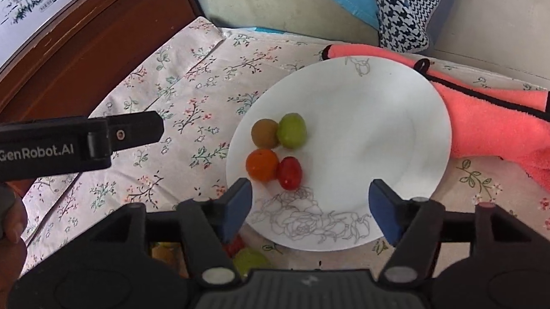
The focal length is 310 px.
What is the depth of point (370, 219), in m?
0.213
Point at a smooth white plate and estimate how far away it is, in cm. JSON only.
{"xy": [374, 116], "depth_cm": 28.8}
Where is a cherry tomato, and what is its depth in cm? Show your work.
Pixel: (288, 173)
Endpoints: (289, 156), (289, 190)
Size in pixels = 190 - 156 = 34 px
Physical size ~ 2.9 cm
Distance = focal length * physical size / size in pixels = 310 * 2.9 / 34 = 26.4 cm
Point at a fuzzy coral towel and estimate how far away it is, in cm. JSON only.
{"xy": [517, 126], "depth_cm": 20.4}
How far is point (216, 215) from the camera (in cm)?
9.0
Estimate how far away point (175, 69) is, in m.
0.451
